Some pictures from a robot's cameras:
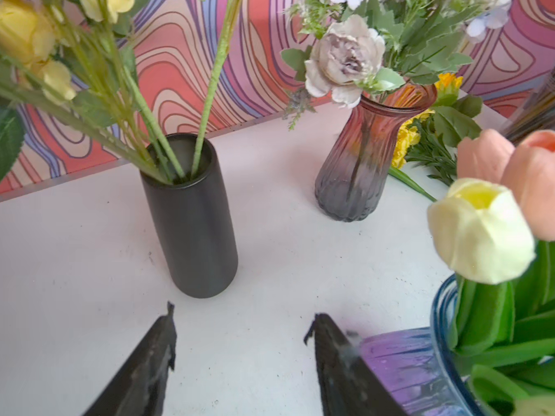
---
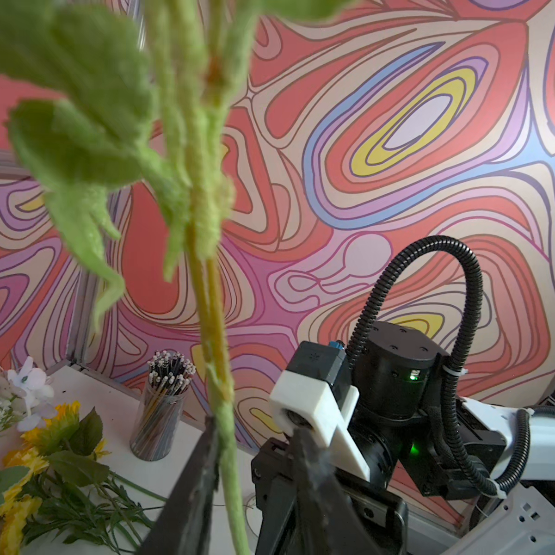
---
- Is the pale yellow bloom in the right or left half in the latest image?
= left
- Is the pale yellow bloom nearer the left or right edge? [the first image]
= left
